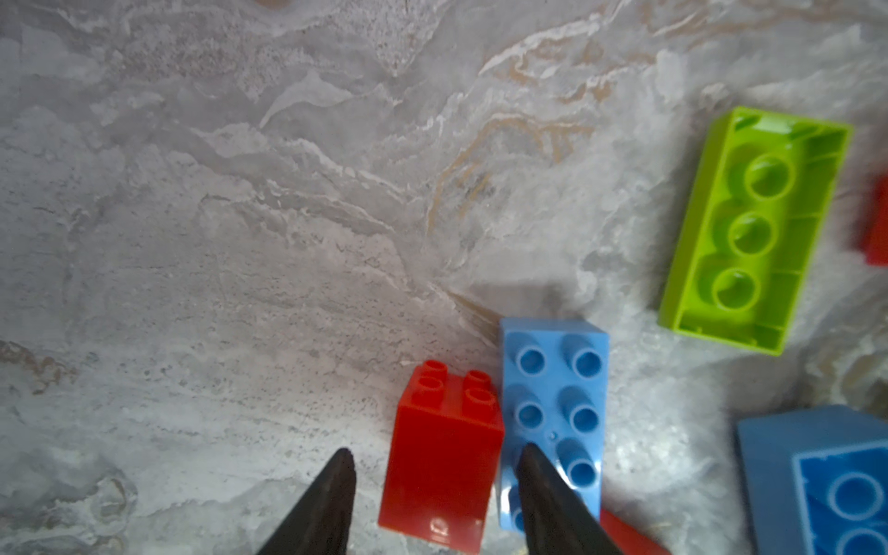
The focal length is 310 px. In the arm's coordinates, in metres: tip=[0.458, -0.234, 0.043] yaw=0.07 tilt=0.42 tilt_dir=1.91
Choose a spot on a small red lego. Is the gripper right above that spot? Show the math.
Small red lego: pixel (442, 461)
Where the gripper would land: (431, 466)
Gap right in the picture ≈ 0.003 m
Gap up in the picture ≈ 0.003 m
Picture right, in the arm's axes = (cos(yaw), sin(yaw)) = (cos(0.07), sin(0.07)) = (0.998, 0.070)
Picture up, in the arm's axes = (-sin(yaw), cos(yaw)) = (-0.070, 0.998)
Move = gap right × picture right + gap up × picture up = 0.003 × (0.998, 0.070) + 0.003 × (-0.070, 0.998) = (0.003, 0.003) m
New position = tip + move = (0.458, -0.234) + (0.003, 0.003) = (0.461, -0.231) m
Length of the move = √(0.003² + 0.003²) = 0.004 m
Lined up (within 0.02 m)? 0.004 < 0.02, so yes
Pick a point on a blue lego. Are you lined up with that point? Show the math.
Blue lego: pixel (553, 399)
Where the gripper would land: (431, 466)
Gap right in the picture ≈ 0.037 m
Gap up in the picture ≈ 0.017 m
Picture right, in the arm's axes = (cos(yaw), sin(yaw)) = (cos(0.07), sin(0.07)) = (0.998, 0.070)
Picture up, in the arm's axes = (-sin(yaw), cos(yaw)) = (-0.070, 0.998)
Move = gap right × picture right + gap up × picture up = 0.037 × (0.998, 0.070) + 0.017 × (-0.070, 0.998) = (0.036, 0.020) m
New position = tip + move = (0.458, -0.234) + (0.036, 0.020) = (0.494, -0.214) m
Length of the move = √(0.036² + 0.020²) = 0.041 m
Lined up (within 0.02 m)? 0.041 ≥ 0.02, so no
